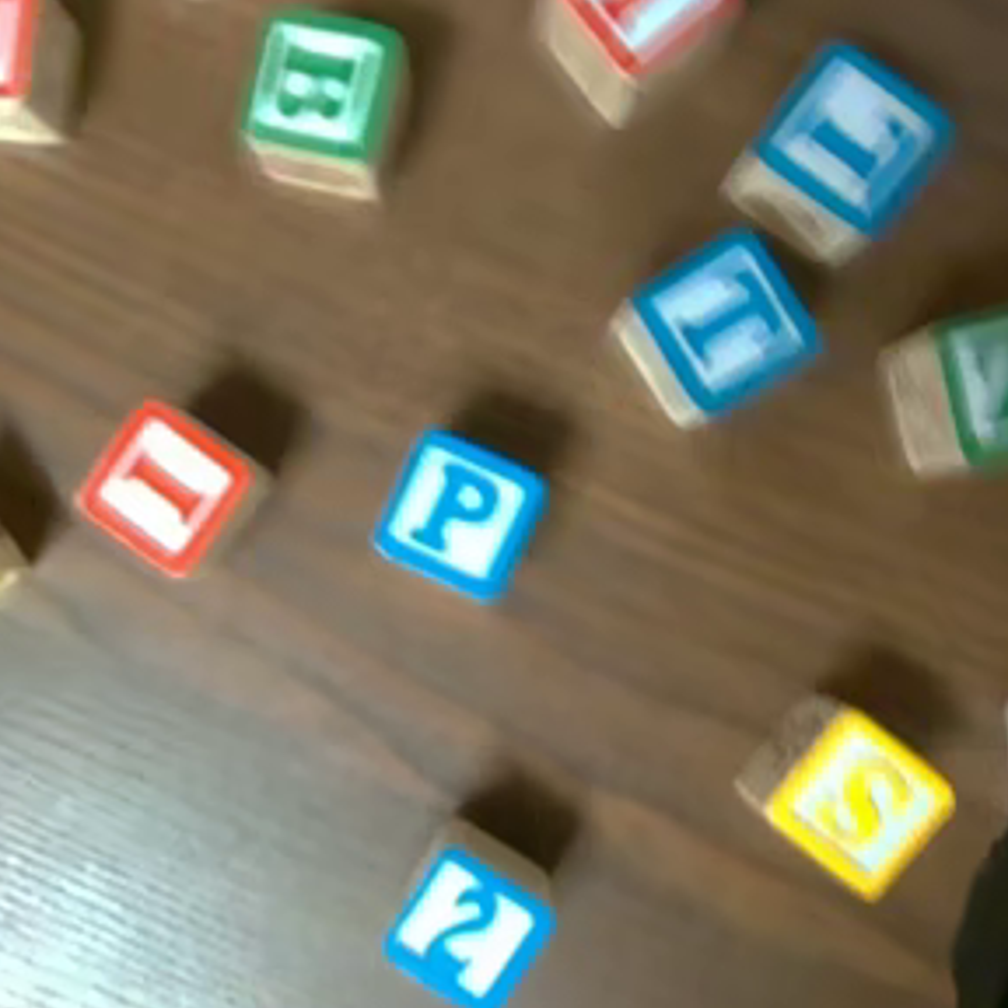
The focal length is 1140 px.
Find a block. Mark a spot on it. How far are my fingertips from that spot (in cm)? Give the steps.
Where the fingertips would meet: at (354, 1004), depth ≈ 9.5 cm
Block: at (845, 155), depth ≈ 23.8 cm
Ahead = object depth - fingertip depth = 23.8 - 9.5 = 14.3 cm
Right of the fingertips ≈ 10.3 cm
Down from the fingertips ≈ -12.6 cm
Straight-line distance = √(ahead² + right² + down²) = √(14.3² + 10.3² + (-12.6)²) = 21.7 cm
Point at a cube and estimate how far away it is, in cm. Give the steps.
Pixel: (712, 330)
Edge pixels: (673, 266), (753, 393)
Size in the image = √((753 - 673)² + (393 - 266)²) = 150 px
Real size ≈ 3.2 cm
Distance = focal length × real size / size in the image = 1140 × 3.2 / 150 = 24.3 cm
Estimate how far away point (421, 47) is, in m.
0.28
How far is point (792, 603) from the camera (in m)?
0.27
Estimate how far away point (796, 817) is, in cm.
24.7
